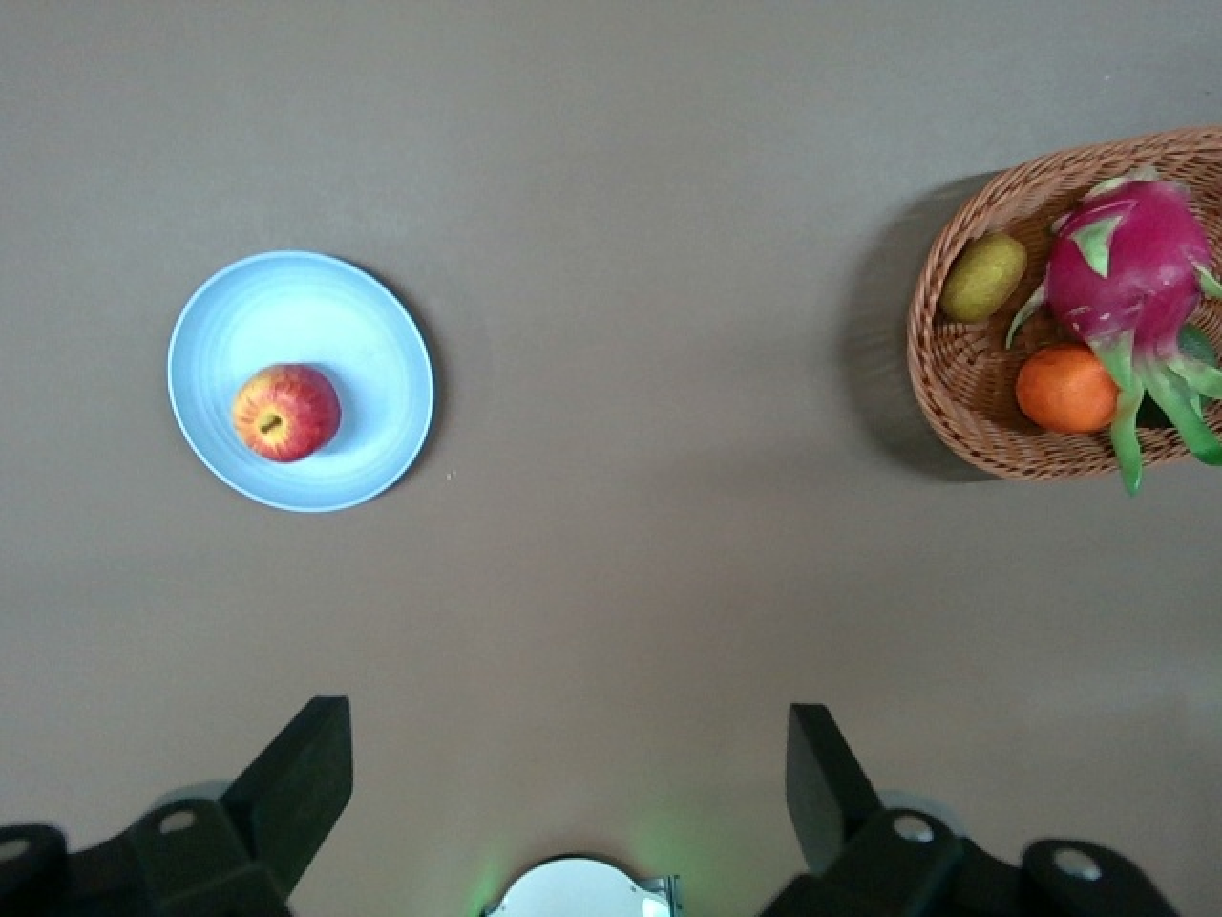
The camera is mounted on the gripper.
**Determine whether the apple is wider than 0.03 metres.
a) No
b) Yes**
b)

**Find the depth of the plate.
a) 0.576 metres
b) 1.244 metres**
a)

